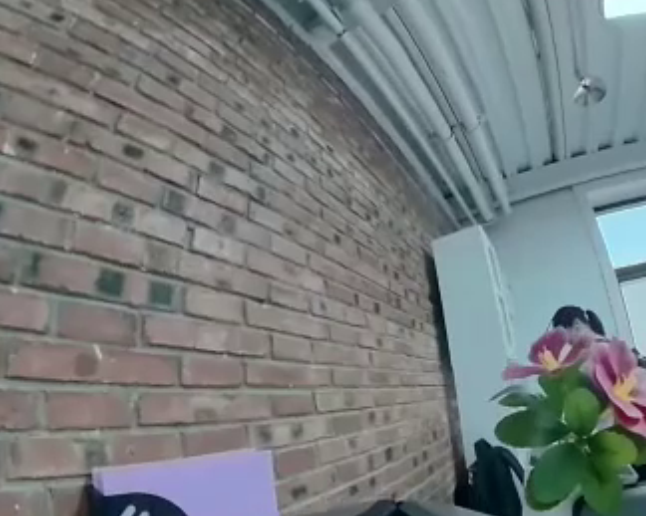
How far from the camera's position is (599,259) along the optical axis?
1.764m

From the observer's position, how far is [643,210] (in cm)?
189.4

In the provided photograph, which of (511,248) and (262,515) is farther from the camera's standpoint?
(511,248)

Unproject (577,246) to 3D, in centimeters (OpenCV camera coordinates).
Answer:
(196.7, -23.0, 191.4)

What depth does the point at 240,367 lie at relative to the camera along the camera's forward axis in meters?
0.527

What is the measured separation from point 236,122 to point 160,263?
0.424 meters

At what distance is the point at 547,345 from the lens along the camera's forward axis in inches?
6.17

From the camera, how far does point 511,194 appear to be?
236.1cm

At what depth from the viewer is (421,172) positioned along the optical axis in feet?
6.562

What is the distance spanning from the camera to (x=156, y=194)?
1.774ft

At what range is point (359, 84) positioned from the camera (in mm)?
1463

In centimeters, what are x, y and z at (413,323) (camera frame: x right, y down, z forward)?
(35.8, 25.5, 115.2)

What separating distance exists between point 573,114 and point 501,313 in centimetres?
178.8

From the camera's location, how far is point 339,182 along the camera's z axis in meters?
1.062

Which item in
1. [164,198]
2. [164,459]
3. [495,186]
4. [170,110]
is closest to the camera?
[164,459]

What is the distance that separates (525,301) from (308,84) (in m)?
2.046

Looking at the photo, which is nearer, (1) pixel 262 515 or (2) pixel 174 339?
(1) pixel 262 515

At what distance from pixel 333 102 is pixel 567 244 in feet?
6.731

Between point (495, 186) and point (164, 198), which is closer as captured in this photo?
point (164, 198)

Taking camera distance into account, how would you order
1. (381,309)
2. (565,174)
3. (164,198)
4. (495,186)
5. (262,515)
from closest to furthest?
(262,515), (164,198), (381,309), (495,186), (565,174)

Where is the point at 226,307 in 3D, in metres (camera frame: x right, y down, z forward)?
(-0.178, 0.084, 0.559)

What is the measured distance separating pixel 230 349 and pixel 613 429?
1.788ft

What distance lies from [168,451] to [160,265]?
0.285 meters
